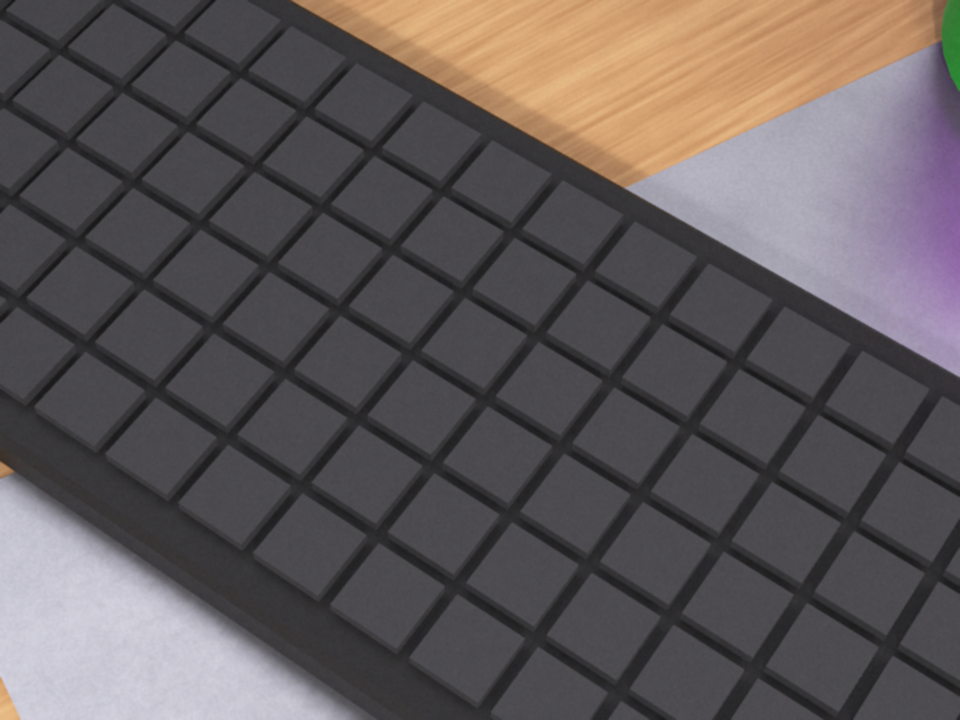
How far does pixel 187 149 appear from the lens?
422 millimetres

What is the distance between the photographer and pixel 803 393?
394 millimetres

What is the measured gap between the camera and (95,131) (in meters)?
0.424

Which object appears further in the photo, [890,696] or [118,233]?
[118,233]

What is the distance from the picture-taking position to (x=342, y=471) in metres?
0.382

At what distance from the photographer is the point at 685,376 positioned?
0.395m

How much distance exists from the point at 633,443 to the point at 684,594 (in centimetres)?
3.3

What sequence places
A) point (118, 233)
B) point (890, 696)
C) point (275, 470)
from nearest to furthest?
point (890, 696)
point (275, 470)
point (118, 233)

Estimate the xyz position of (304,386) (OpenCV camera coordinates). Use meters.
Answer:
(-0.037, 0.006, 0.395)

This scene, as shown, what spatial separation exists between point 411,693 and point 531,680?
23mm

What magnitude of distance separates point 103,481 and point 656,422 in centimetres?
11.4

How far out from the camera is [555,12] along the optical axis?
0.467 m

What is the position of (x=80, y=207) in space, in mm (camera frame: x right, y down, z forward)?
(-87, -33, 413)

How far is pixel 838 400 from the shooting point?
0.393 m

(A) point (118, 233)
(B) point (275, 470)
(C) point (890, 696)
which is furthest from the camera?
(A) point (118, 233)

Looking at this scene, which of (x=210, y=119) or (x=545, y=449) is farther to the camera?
(x=210, y=119)

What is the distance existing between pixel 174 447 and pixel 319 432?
3.0 cm

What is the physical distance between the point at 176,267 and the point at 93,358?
28 mm

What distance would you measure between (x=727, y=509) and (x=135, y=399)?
123 millimetres

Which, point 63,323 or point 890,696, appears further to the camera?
point 63,323

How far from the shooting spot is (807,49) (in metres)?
0.463

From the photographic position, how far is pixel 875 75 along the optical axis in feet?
1.504

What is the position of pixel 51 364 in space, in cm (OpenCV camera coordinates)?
(-8.9, 0.1, 39.3)
